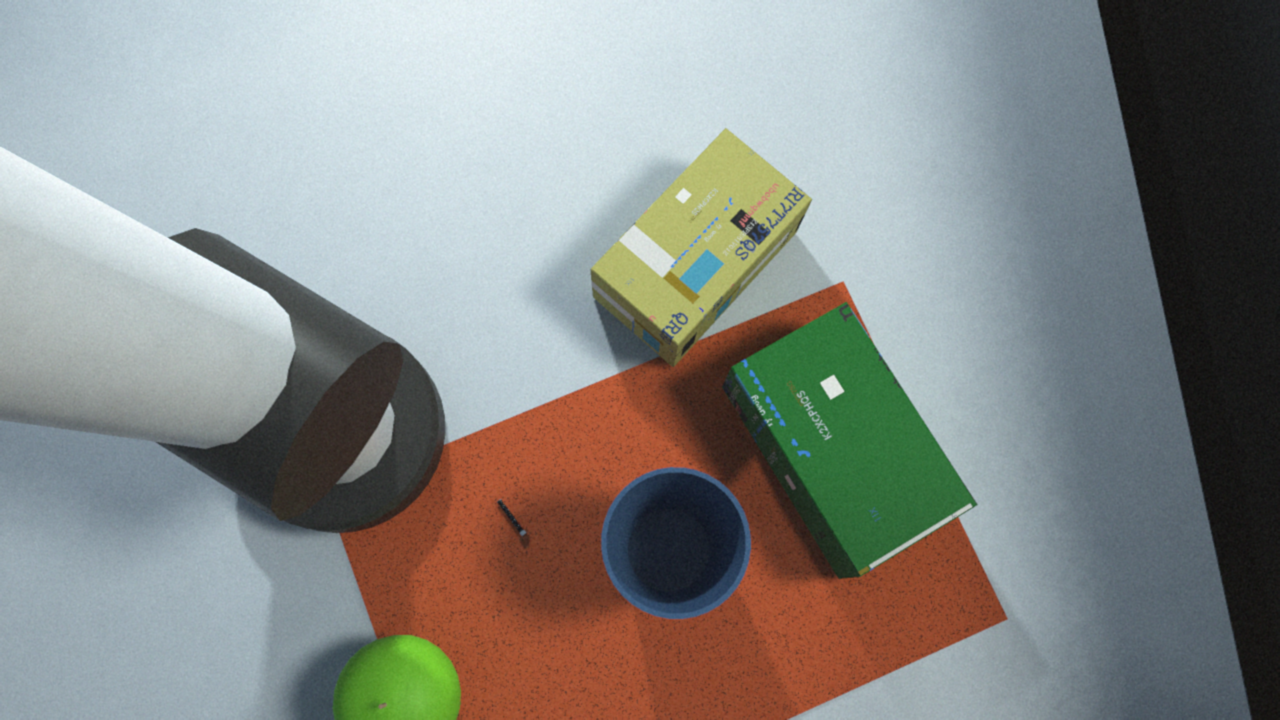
1. From the camera, how far is the box seen at (698, 246)?
Somewhere near 68.0 cm.
2. What's the distance to pixel (557, 671) from the camera position?
I'd say 68.2 cm.
3. So how far away from us is the cup seen at (676, 543) in this picture?
Around 69.8 cm.
4. If I'm looking through this camera, how far away is pixel (348, 521)?
Looks like 66.7 cm.
5. What's the camera depth reading for the bolt seen at (513, 519)?
The bolt seen at (513, 519) sits about 69.9 cm away.
6. Are the camera and pixel (131, 222) separated by more than 60 cm?
no
7. Distance from camera to pixel (35, 24): does it exceed 30 cm?
yes
